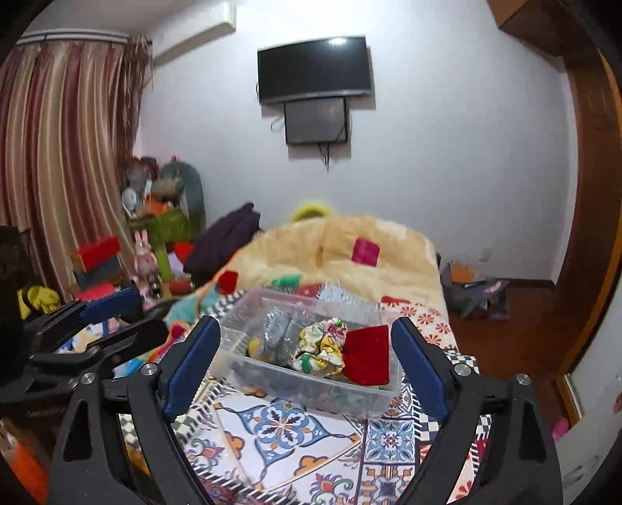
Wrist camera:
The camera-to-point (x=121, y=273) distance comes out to 1042mm.
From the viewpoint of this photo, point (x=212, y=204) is 1805mm away.
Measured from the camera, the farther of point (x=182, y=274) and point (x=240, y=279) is point (x=182, y=274).
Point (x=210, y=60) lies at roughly 1294mm from the camera.
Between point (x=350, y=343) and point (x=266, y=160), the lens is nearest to point (x=350, y=343).
